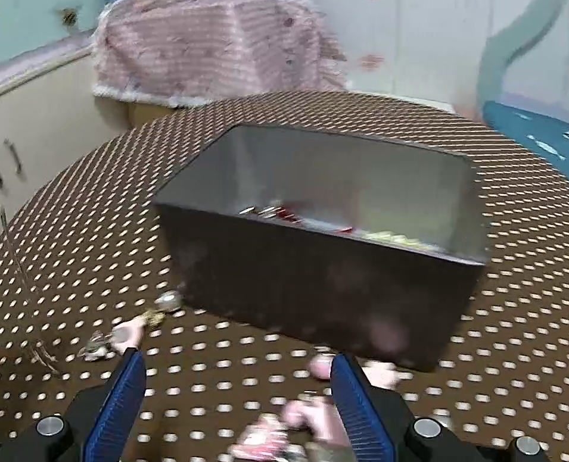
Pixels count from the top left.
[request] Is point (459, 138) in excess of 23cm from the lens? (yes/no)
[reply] yes
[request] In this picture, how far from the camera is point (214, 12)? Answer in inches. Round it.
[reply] That's 32in.
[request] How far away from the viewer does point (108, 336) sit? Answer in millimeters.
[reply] About 174mm from the camera.
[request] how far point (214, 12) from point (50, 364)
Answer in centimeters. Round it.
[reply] roughly 93cm
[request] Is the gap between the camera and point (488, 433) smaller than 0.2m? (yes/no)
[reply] yes
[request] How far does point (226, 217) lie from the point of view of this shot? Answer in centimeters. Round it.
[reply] Point (226, 217) sits about 14cm away.
